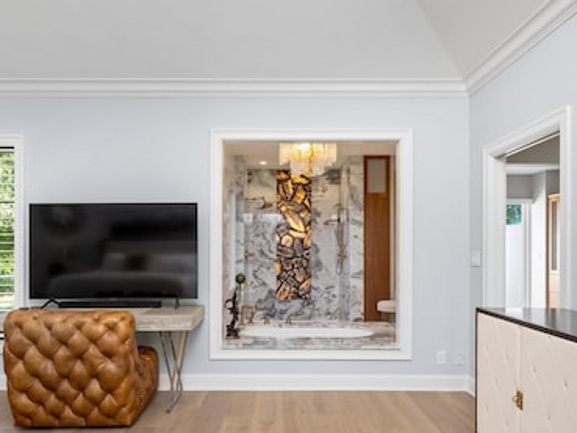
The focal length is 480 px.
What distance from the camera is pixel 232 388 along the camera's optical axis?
3899 mm

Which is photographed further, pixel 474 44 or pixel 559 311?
pixel 474 44

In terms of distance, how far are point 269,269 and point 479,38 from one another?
4.89m

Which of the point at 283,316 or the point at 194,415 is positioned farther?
the point at 283,316

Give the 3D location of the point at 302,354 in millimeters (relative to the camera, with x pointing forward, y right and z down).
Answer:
(3983, 119, 1184)

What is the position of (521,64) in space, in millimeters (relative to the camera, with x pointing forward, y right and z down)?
(3281, 1524, -978)

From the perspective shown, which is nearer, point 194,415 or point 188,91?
point 194,415

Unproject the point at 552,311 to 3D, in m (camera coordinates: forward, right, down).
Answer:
(2.46, 1.36, 0.50)

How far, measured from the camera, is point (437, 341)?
4006 millimetres

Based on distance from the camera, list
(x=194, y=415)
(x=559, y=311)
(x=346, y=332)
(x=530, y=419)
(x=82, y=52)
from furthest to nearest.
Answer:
(x=346, y=332) > (x=82, y=52) > (x=194, y=415) > (x=559, y=311) > (x=530, y=419)

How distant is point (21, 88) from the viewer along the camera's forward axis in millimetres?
4077

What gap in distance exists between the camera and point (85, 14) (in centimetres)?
363

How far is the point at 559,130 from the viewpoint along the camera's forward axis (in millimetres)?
2826

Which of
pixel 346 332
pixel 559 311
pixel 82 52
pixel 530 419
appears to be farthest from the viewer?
pixel 346 332

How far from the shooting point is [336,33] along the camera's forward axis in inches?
149

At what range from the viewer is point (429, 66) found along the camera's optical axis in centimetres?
404

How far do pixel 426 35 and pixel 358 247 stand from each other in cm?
404

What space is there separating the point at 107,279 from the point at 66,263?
1.15 feet

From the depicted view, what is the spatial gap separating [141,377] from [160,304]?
79 centimetres

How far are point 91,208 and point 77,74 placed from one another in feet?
3.74

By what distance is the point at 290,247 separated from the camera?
7665 mm

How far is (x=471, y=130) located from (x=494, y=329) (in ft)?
7.22

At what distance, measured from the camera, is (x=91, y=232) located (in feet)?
12.5
